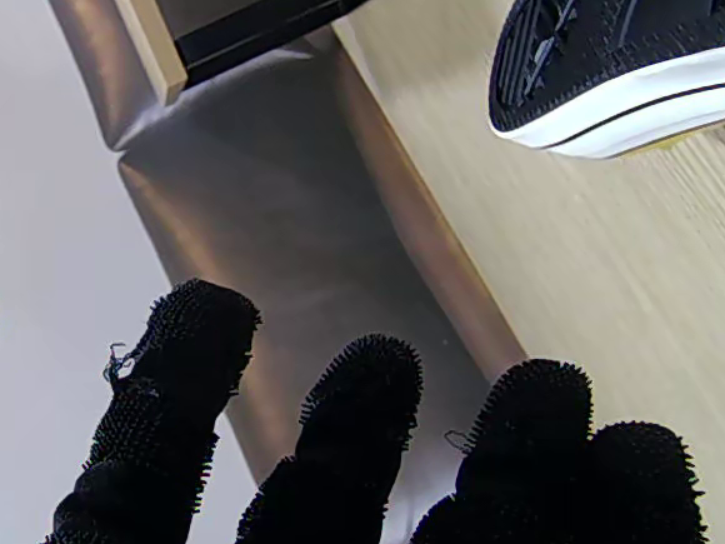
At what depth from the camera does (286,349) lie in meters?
0.511

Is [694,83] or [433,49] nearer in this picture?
[694,83]

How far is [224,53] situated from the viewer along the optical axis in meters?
0.366

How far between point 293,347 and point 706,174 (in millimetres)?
302

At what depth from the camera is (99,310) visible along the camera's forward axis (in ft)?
1.639

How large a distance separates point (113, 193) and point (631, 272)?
0.368 metres

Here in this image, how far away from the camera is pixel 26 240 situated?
1.655 ft

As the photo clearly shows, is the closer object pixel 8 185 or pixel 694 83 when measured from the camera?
pixel 694 83

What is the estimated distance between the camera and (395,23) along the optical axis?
467mm

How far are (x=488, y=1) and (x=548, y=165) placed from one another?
0.086 m

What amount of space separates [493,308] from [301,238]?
0.478 ft

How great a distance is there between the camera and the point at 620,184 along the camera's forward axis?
32.8cm

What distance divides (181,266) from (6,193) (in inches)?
6.33

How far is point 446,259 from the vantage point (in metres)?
0.534

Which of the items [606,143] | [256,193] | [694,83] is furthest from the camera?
[256,193]

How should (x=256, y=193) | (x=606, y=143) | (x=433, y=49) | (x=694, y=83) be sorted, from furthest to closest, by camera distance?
(x=256, y=193) → (x=433, y=49) → (x=606, y=143) → (x=694, y=83)

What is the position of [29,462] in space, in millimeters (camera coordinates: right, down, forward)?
(-244, 141, 463)

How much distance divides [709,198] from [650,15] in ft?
0.423

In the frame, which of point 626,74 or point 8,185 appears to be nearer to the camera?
point 626,74

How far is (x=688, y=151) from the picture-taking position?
0.285 m

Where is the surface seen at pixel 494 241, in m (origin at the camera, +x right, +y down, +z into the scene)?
(0.079, -0.019, 0.468)

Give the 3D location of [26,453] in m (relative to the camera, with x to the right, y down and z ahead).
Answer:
(-0.247, 0.135, 0.464)

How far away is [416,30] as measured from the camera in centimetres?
44.6
